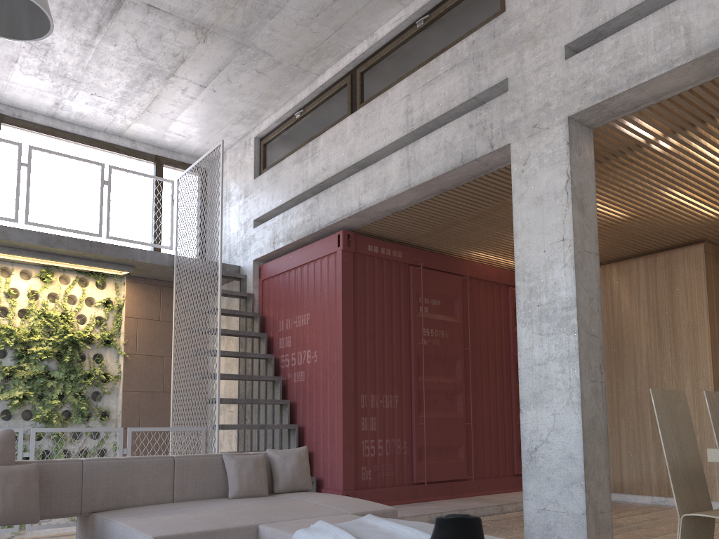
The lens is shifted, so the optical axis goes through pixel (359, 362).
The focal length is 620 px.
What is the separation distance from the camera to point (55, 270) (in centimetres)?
805

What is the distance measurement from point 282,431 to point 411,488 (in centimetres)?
169

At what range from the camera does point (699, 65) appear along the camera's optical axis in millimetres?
3903

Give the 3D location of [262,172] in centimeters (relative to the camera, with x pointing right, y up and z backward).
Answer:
(-133, 259, -842)

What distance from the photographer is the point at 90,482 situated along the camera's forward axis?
13.3 ft

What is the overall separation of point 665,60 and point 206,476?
4226mm

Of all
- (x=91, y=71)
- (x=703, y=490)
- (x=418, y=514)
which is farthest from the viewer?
(x=91, y=71)

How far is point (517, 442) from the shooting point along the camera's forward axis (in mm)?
8455

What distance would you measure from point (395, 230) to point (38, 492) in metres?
4.75

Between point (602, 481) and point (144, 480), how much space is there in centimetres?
322

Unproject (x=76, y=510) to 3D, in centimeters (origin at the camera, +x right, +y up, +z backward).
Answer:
(-184, -96, -400)

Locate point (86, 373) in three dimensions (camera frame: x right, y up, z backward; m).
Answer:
(-3.59, -0.14, -8.08)

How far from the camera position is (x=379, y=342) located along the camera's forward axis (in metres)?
7.14

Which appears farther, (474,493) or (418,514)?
(474,493)

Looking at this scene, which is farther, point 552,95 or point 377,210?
point 377,210

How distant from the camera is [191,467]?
450cm

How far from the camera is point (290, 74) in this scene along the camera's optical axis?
7239 millimetres

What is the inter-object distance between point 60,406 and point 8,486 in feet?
15.6

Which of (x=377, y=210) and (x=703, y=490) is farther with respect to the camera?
(x=377, y=210)

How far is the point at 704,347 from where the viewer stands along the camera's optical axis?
7.40 m

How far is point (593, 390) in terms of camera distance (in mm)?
4424

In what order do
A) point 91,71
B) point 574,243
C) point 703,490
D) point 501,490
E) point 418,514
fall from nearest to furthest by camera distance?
point 703,490, point 574,243, point 418,514, point 91,71, point 501,490

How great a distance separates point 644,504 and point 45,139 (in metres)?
9.07
